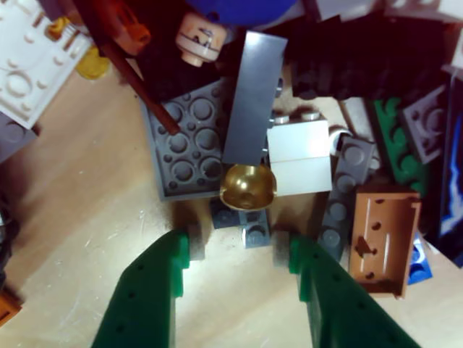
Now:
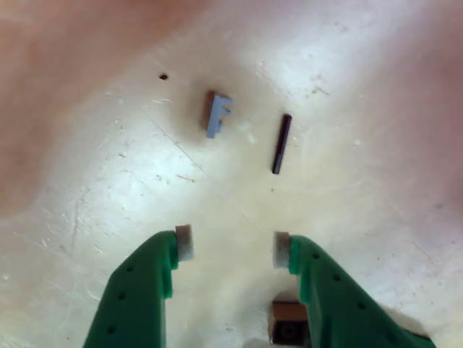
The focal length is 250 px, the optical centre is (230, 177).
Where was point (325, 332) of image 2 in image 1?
on the gripper
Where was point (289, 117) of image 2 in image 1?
hidden
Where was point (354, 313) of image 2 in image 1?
on the gripper
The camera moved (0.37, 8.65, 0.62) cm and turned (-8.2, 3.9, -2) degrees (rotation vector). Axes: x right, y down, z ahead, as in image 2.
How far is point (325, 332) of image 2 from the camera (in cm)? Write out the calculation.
In image 1: it moves with the camera, so can't triangulate
Depth by eye: about 7.7 cm
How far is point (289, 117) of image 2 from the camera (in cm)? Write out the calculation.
In image 1: hidden, so can't triangulate
Depth by eye: about 16.8 cm
